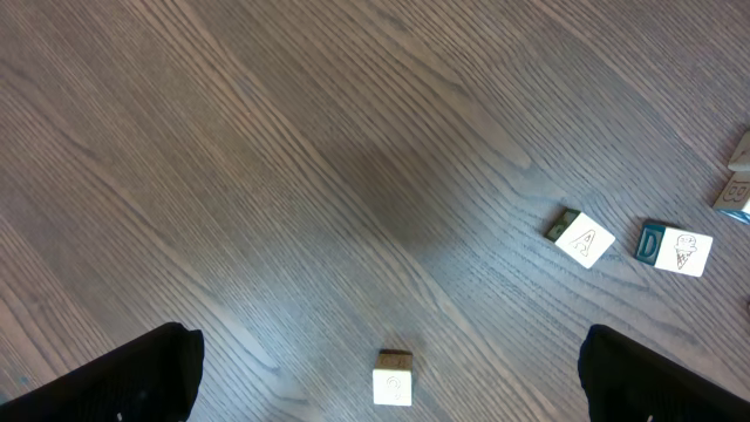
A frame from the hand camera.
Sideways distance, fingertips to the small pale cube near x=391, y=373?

Right: 0.5 inches.

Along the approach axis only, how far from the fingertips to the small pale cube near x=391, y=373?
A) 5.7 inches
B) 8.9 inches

A

